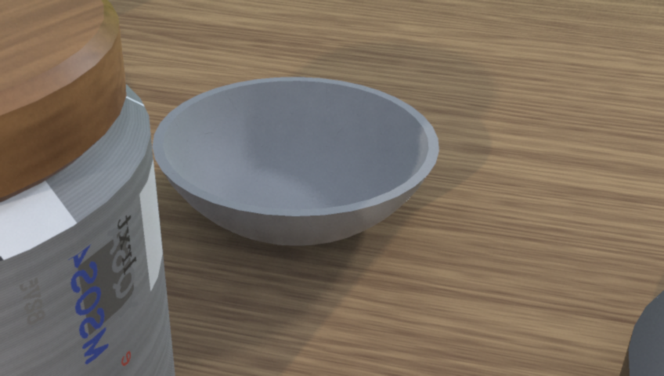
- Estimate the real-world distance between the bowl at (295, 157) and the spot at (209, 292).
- 7 centimetres
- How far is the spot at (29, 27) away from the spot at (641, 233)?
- 19 centimetres
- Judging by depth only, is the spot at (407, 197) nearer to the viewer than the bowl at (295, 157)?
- yes
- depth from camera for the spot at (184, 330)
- 21 centimetres
